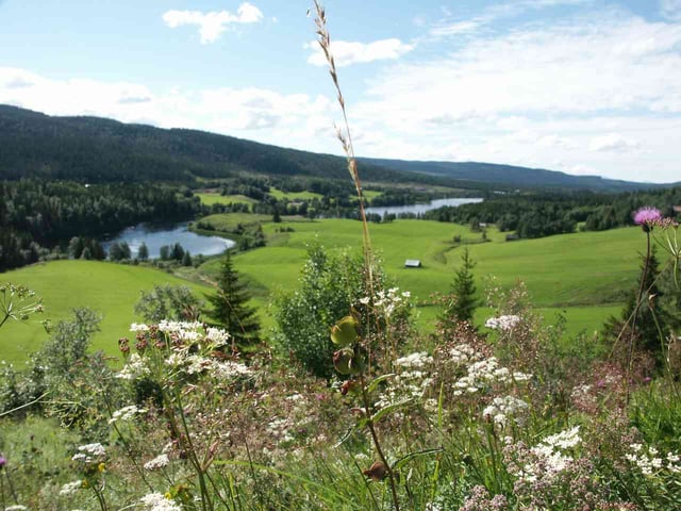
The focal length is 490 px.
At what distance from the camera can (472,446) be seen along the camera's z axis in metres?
3.57

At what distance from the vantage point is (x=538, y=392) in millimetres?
4336

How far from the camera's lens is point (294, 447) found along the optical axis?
4.47 metres

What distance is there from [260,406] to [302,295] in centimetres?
3246

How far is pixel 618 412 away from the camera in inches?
114

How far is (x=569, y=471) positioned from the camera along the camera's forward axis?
206 centimetres

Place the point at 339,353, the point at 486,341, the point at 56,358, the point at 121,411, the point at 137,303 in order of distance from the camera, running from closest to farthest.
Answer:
the point at 339,353 → the point at 121,411 → the point at 486,341 → the point at 56,358 → the point at 137,303

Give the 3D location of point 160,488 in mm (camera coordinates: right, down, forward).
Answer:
(-1555, 2004, 4266)

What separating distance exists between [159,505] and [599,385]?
4.04 metres

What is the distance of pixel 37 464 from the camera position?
1007cm

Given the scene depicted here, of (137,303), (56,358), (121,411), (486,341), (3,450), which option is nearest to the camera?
(121,411)

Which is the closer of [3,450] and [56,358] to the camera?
[3,450]

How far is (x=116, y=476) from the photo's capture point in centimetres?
593

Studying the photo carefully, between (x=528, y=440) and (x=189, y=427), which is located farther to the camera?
(x=189, y=427)

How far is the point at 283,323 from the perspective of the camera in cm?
3591

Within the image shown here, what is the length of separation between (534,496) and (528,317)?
11.3 feet

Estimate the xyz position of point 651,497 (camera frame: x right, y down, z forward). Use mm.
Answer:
(1506, 1171, 2395)

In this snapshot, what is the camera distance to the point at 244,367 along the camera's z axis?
10.7ft

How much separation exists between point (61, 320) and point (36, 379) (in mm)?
3839

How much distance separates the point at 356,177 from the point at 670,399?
11.3 ft

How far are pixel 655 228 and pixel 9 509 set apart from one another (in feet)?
14.1

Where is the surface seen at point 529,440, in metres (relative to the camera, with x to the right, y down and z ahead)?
(1.29, 1.26, 3.37)

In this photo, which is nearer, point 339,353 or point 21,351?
point 339,353
